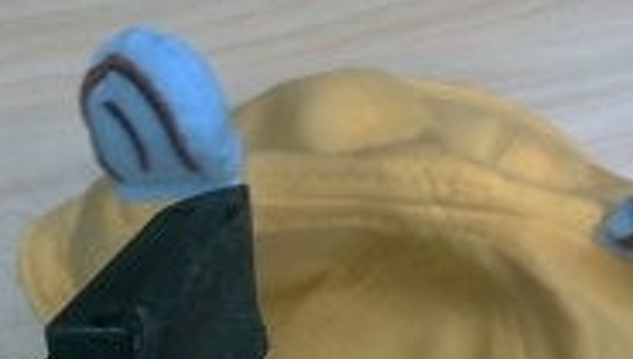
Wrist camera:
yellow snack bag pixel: No yellow snack bag in this image.
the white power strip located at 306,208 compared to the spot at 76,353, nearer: Not in the image.
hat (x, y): 422,353
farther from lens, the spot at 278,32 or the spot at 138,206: The spot at 278,32.
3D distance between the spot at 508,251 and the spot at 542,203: 0.5 in.
